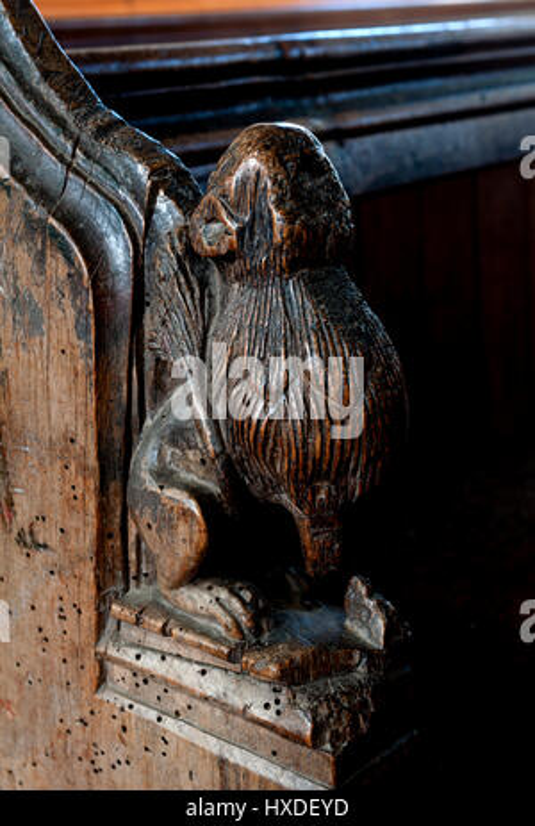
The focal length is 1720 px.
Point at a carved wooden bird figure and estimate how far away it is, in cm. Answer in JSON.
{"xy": [261, 330], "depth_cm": 73.8}
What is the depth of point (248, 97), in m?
0.976
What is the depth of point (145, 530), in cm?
78.3
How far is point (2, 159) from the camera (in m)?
0.800
